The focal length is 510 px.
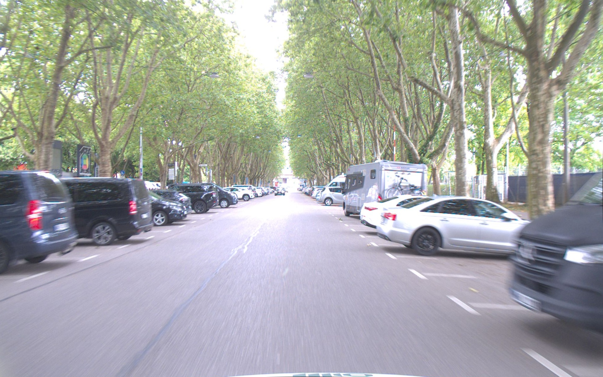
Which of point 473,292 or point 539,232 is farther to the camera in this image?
point 473,292

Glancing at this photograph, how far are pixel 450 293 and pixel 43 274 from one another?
7476mm

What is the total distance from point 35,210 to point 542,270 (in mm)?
8526

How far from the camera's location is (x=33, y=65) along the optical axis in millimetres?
32852

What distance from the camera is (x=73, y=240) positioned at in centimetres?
1059

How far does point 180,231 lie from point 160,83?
996 inches

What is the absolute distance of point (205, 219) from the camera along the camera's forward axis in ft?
88.6

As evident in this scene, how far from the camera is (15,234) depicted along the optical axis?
374 inches

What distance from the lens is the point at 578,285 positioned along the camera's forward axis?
4.83 meters

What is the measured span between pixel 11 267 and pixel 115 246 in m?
5.04

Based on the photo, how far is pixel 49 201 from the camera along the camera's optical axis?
397 inches

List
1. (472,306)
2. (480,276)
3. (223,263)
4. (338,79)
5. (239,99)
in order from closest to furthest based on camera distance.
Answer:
(472,306), (480,276), (223,263), (338,79), (239,99)

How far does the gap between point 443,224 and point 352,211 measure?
600 inches

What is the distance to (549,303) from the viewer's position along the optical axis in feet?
16.8

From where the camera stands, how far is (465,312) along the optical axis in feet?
21.0

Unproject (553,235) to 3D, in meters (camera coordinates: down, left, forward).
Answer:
(0.48, -2.51, 5.15)

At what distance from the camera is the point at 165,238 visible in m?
16.3

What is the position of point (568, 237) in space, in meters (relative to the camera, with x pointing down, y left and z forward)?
(0.50, -2.61, 5.05)

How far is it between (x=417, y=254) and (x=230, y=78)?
1588 inches

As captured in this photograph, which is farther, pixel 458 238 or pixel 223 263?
pixel 458 238

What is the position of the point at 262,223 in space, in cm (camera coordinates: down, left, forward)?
(159, 192, 2230)

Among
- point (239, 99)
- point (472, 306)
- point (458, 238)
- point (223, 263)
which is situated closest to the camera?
point (472, 306)

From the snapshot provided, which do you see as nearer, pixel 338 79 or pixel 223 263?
pixel 223 263
